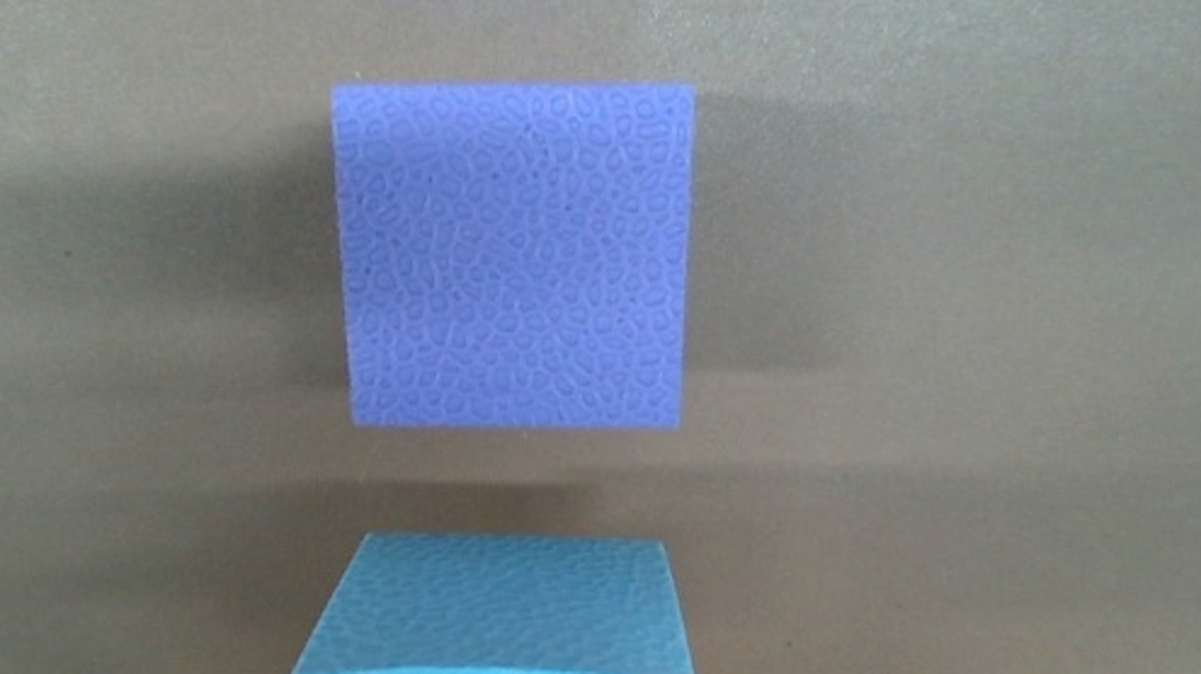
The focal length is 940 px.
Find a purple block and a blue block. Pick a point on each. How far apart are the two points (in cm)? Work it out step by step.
Purple block: at (513, 253), depth ≈ 15.6 cm
Blue block: at (493, 629), depth ≈ 15.1 cm
Offset across the image ≈ 6.2 cm
Depth offset = 15.6 - 15.1 = 0.5 cm
Total distance = √(offset across the image² + depth offset²) = √(6.2² + 0.5²) = 6.2 cm
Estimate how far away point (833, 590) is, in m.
0.25
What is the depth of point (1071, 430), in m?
0.23
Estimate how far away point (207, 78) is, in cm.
20.7
